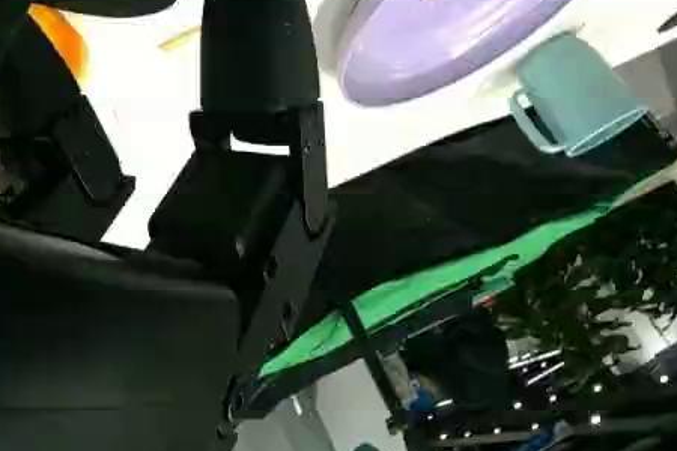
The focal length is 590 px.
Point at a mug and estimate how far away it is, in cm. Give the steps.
Location: (573, 89)
Edge pixels: (528, 136), (608, 65)
Size in the image = √((608 - 528)² + (136 - 65)²) = 107 px
Real size ≈ 9.1 cm
Depth = focal length · real size / size in the image = 590 · 9.1 / 107 = 50.2 cm
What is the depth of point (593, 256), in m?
3.913
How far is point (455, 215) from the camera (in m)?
1.029
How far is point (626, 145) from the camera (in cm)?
111.1
